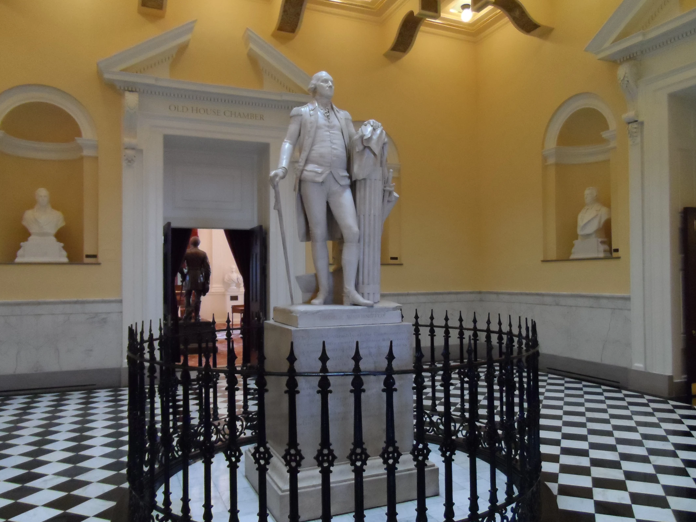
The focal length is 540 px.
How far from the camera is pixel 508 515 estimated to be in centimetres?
335

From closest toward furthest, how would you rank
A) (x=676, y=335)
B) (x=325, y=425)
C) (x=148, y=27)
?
(x=325, y=425) → (x=676, y=335) → (x=148, y=27)

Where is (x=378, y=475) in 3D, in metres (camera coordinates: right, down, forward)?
(0.19, 1.34, 3.37)

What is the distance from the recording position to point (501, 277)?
9403 mm

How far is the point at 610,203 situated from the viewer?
25.7 ft

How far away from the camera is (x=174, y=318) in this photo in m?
8.18

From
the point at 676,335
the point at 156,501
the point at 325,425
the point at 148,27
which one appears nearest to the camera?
the point at 325,425

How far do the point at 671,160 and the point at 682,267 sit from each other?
130 centimetres

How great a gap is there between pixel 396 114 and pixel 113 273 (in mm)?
5193

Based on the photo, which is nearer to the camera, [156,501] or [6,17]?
[156,501]

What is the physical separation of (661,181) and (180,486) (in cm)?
618

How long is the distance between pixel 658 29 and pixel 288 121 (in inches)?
196

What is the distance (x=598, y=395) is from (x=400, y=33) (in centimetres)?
622

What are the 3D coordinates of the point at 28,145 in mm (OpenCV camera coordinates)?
(-4569, -1655, 7779)

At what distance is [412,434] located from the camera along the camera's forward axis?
3.53m

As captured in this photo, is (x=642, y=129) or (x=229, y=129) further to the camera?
(x=229, y=129)

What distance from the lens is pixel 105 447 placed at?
488cm

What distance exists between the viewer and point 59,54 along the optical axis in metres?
7.27

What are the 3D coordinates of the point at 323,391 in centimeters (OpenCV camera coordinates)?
(-12, 65, 268)

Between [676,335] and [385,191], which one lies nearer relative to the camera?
[385,191]

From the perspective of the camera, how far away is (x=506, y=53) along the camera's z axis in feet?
30.1

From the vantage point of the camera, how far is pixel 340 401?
333 centimetres

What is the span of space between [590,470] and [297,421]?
249 cm
